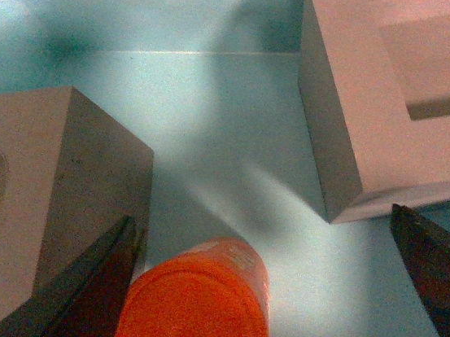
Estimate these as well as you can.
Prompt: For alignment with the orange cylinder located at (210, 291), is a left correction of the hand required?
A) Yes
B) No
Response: A) Yes

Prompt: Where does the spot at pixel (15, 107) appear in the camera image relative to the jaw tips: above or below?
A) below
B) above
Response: B) above

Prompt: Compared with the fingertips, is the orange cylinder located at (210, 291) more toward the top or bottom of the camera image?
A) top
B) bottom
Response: B) bottom

